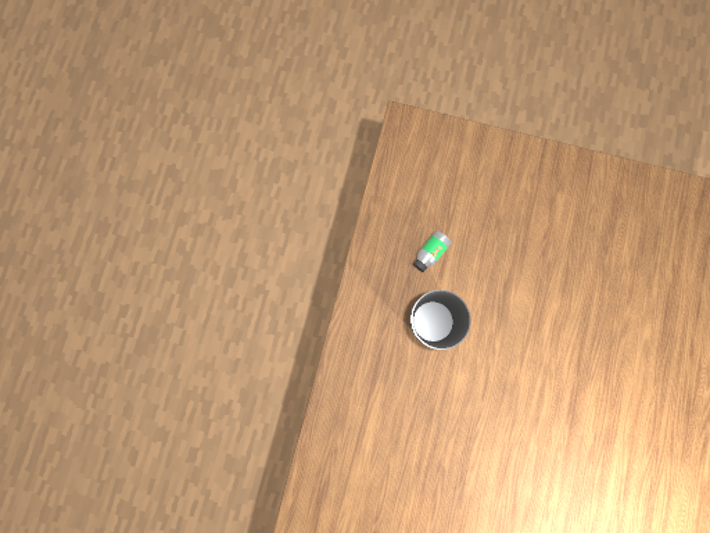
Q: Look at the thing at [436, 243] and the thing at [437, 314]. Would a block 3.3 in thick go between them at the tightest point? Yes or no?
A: No
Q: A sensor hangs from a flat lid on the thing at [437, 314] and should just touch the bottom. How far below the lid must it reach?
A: Around 3.8 in
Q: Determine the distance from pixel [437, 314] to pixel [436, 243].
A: Around 6.2 in
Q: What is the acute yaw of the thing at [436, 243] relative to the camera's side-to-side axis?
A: Around 50 deg
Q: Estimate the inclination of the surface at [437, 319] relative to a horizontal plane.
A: Around 0 deg
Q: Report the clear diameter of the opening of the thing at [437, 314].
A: Around 4.5 in
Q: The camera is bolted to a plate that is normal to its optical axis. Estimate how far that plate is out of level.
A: Around 9 deg
